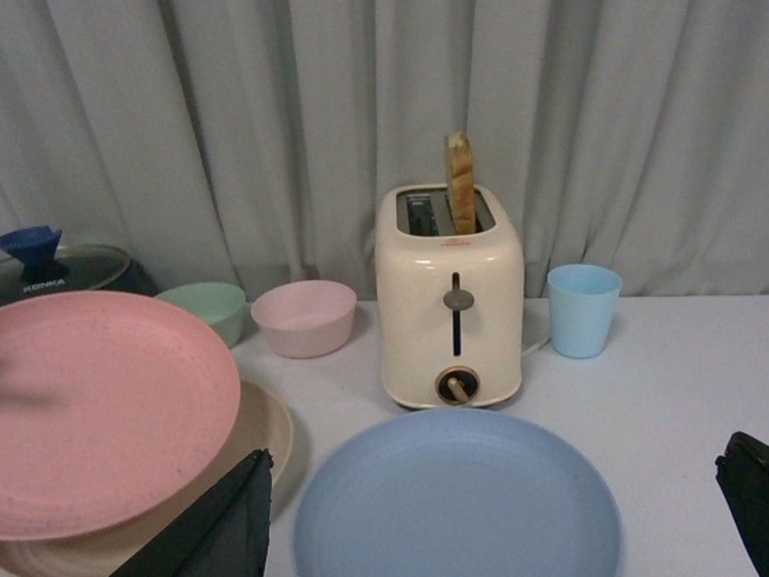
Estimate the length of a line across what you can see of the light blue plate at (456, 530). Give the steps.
True span ~ 22.3 cm
Edge pixels: (294, 531), (620, 531)
Span in pixels = 620 - 294 = 326 px
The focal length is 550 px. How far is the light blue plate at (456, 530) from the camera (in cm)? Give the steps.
Distance = focal length * true span / span in pixels = 550 * 22.3 / 326 = 37.6 cm
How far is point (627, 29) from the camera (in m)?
0.524
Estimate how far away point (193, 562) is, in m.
0.076
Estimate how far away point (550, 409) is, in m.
0.526
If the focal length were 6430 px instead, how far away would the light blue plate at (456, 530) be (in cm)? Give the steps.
Distance = focal length * true span / span in pixels = 6430 * 22.3 / 326 = 439.8 cm
